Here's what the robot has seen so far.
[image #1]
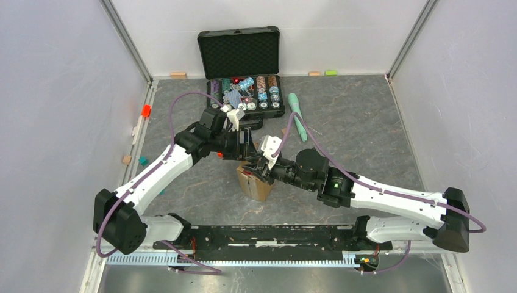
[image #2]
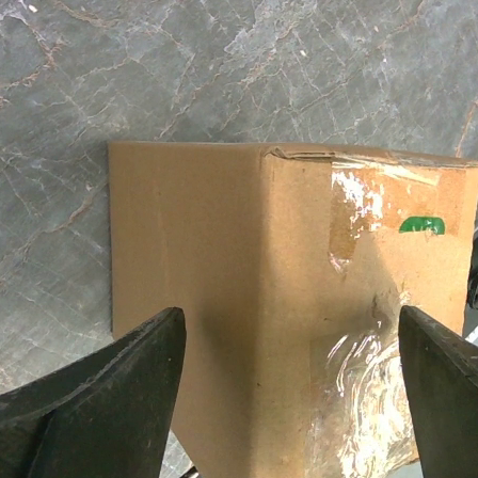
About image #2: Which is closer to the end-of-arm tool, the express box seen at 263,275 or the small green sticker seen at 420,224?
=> The express box.
